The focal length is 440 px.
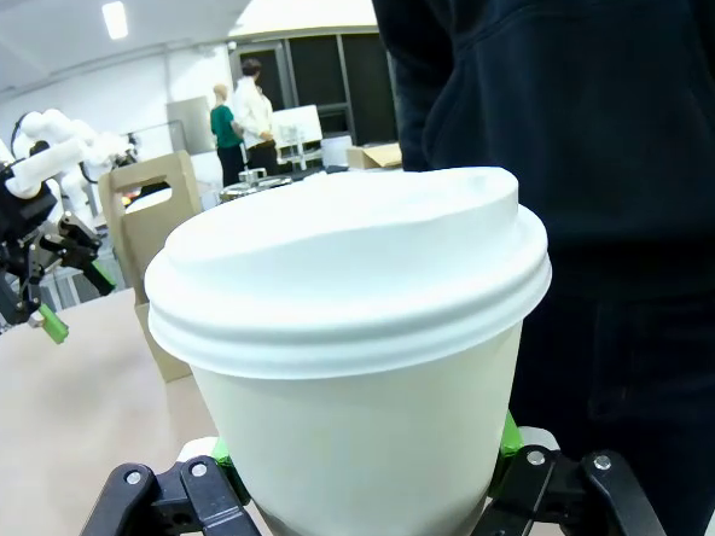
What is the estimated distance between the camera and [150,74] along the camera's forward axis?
5245mm

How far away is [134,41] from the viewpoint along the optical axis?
4.528m

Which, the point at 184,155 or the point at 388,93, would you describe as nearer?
the point at 184,155

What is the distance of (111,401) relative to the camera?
0.402 m

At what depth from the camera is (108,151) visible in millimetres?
1898

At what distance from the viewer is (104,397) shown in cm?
41.0

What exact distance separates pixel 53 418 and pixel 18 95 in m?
6.437

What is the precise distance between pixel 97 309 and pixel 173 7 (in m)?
4.361

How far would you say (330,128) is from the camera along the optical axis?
258.13 inches

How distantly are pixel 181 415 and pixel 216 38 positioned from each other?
6.471 meters

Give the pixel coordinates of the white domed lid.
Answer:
(350, 262)

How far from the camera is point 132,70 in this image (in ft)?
16.763

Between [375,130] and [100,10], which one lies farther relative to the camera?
[375,130]

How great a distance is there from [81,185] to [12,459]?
254.8 cm

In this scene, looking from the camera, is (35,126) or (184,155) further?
(35,126)

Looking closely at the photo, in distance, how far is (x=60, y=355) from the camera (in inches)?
20.48

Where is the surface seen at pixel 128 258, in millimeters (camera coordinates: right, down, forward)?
(-257, -12, 448)

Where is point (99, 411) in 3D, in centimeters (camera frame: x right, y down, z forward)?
(-26.9, 14.7, 38.7)
